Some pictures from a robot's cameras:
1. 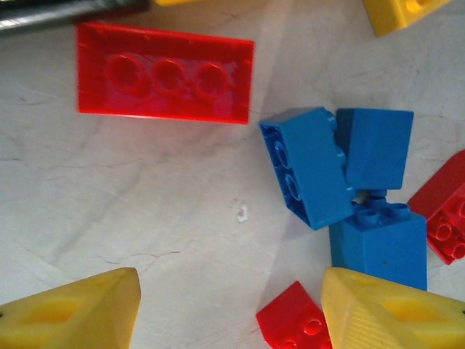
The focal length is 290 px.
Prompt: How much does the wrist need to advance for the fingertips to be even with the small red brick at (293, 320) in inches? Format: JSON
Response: {"value_in": 1.1}

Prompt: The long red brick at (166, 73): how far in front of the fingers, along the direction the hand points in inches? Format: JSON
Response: {"value_in": 1.7}

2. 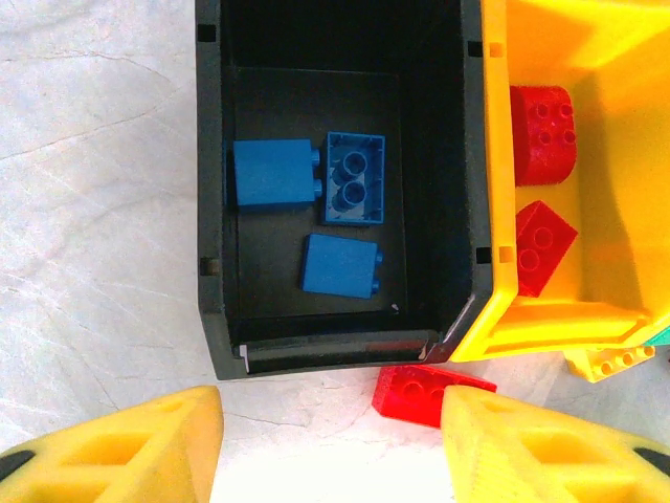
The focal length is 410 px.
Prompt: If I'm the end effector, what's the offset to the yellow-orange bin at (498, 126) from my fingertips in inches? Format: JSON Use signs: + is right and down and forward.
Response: {"right_in": 2.8, "down_in": -1.7, "forward_in": 4.5}

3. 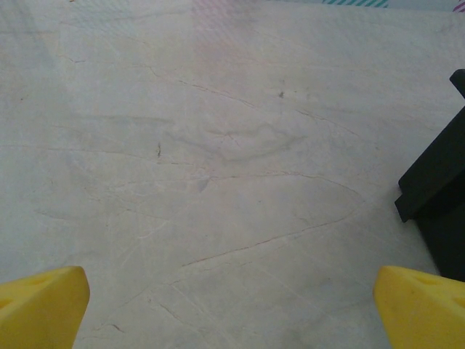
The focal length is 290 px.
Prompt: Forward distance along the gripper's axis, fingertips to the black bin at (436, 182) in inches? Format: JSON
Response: {"value_in": 2.5}

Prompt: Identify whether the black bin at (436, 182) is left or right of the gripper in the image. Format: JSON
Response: {"value": "right"}

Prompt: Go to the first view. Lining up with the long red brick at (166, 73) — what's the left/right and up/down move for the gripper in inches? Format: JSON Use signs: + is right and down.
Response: {"right_in": -0.9, "down_in": -2.4}

